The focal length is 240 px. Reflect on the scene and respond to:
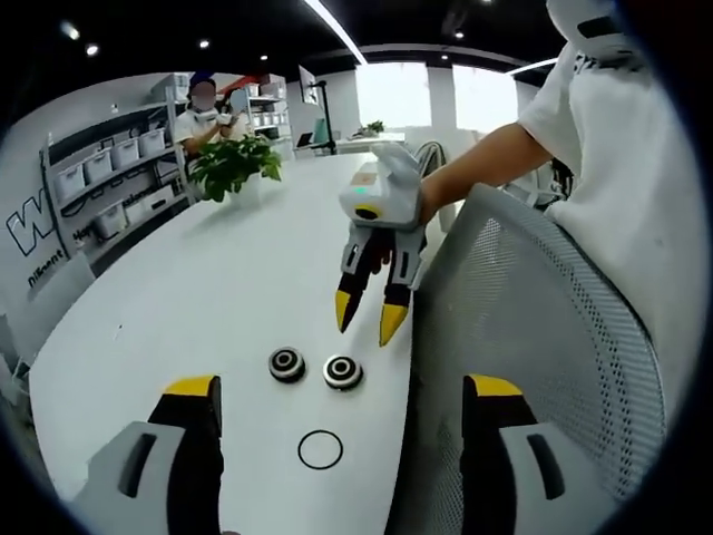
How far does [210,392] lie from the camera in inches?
3.09

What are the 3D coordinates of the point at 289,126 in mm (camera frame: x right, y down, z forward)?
(-1289, -2989, 4110)

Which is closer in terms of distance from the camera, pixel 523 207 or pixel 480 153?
pixel 523 207

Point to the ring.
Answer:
(321, 449)

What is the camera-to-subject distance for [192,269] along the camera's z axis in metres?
0.50

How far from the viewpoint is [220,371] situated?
10.33 inches

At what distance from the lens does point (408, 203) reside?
0.21 metres

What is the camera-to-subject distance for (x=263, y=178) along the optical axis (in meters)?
1.32

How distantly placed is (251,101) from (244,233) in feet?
12.92

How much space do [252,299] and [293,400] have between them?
0.21 m

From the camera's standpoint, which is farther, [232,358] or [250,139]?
[250,139]

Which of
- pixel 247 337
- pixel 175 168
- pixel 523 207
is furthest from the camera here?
pixel 175 168

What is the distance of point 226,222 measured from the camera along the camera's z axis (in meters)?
0.74

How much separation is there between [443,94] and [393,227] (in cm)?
597.6

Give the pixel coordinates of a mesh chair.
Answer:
(525, 334)

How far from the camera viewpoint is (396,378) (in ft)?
0.79

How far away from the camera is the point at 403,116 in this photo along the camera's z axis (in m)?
4.60

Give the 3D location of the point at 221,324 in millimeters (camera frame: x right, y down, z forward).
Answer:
(-212, 88, 336)

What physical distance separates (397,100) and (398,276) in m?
5.86
